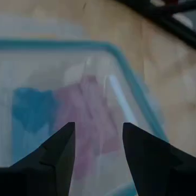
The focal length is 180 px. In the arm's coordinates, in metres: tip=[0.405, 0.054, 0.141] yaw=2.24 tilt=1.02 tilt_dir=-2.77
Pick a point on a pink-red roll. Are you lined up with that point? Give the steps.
Pink-red roll: at (90, 117)
Where the gripper would land if lowered vertically: (45, 173)
Offset right in the image ≈ 0.060 m
Offset up in the image ≈ 0.086 m
Image right, in the arm's axes = (cos(yaw), sin(yaw)) = (cos(2.24), sin(2.24)) = (-0.620, 0.784)
Image up, in the arm's axes = (-sin(yaw), cos(yaw)) = (-0.784, -0.620)
Move = offset right × image right + offset up × image up = 0.060 × (-0.620, 0.784) + 0.086 × (-0.784, -0.620) = (-0.105, -0.006) m
Goal = tip + move = (0.405, 0.054) + (-0.105, -0.006) = (0.300, 0.048) m
Distance to move = √((-0.105)² + (-0.006)²) = 0.105 m
Lined up (within 0.02 m)? 0.105 ≥ 0.02, so no
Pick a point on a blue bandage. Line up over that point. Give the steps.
Blue bandage: at (32, 109)
Where the gripper would land if lowered vertically: (45, 173)
Offset right in the image ≈ -0.028 m
Offset up in the image ≈ 0.079 m
Image right, in the arm's axes = (cos(yaw), sin(yaw)) = (cos(2.24), sin(2.24)) = (-0.620, 0.784)
Image up, in the arm's axes = (-sin(yaw), cos(yaw)) = (-0.784, -0.620)
Move = offset right × image right + offset up × image up = -0.028 × (-0.620, 0.784) + 0.079 × (-0.784, -0.620) = (-0.045, -0.071) m
Goal = tip + move = (0.405, 0.054) + (-0.045, -0.071) = (0.360, -0.017) m
Distance to move = √((-0.045)² + (-0.071)²) = 0.084 m
Lined up before moving (within 0.02 m)? 0.084 ≥ 0.02, so no
